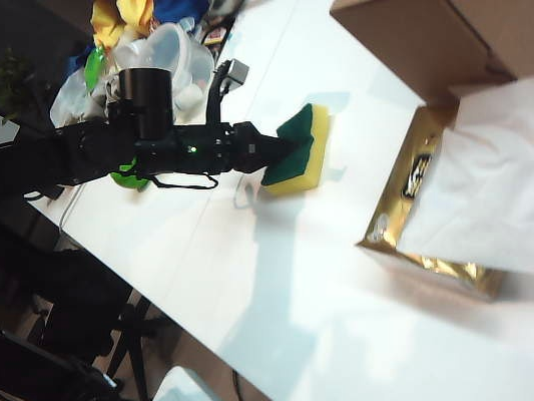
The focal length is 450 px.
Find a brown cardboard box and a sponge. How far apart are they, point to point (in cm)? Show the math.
Brown cardboard box: pixel (439, 44), depth ≈ 31.1 cm
Sponge: pixel (297, 172), depth ≈ 53.0 cm
Gap across the image ≈ 8.1 cm
Depth gap = 53.0 - 31.1 = 21.9 cm
Total distance = sqrt(gap across the image^2 + depth gap^2) = sqrt(8.1^2 + 21.9^2) = 23.3 cm
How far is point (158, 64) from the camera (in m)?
0.915
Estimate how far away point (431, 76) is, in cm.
35.4
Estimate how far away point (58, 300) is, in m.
1.804
